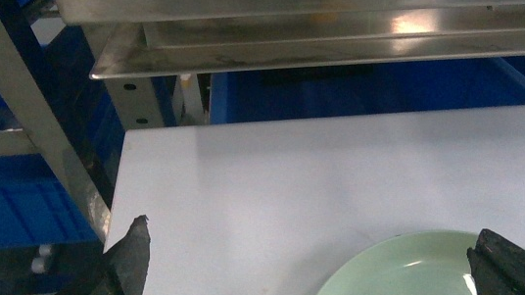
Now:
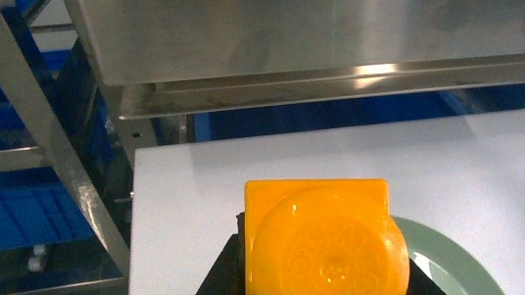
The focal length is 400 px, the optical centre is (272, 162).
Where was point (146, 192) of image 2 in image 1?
[133, 185]
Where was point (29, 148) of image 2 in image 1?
[13, 130]
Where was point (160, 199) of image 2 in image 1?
[149, 195]
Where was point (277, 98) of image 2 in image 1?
[312, 58]
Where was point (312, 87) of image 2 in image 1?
[363, 46]
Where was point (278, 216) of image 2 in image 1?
moved
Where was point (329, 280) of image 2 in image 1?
out of view
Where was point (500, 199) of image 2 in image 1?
out of view
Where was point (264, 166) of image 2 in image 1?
[292, 157]
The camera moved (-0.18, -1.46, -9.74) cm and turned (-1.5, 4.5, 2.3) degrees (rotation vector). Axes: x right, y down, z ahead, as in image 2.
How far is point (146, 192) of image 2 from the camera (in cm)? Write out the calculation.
Match in image 1: (133, 185)
Lens distortion: small
Corrected for the turn = (133, 185) rotated by (1.5, -4.5, -2.3) degrees = (98, 181)
Disparity in x = 98 − 146 = -48 px
Pixels from centre = 98 − 272 = -174 px
Depth = (focal length × move right − pixels from centre × move ahead) ÷ disparity = (400 × (-0.18) − (-174) × (-9.74)) ÷ (-48) = (-72 − 1694.76) ÷ (-48) = -1766.76 ÷ (-48) = 36.8 cm
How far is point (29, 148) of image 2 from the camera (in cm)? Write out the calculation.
Match in image 1: (13, 130)
Lens distortion: small
Corrected for the turn = (13, 130) rotated by (1.5, -4.5, -2.3) degrees = (-36, 129)
Disparity in x = -36 − 29 = -65 px
Pixels from centre = -36 − 272 = -308 px
Depth = (focal length × move right − pixels from centre × move ahead) ÷ disparity = (400 × (-0.18) − (-308) × (-9.74)) ÷ (-65) = (-72 − 2999.92) ÷ (-65) = -3071.92 ÷ (-65) = 47.3 cm
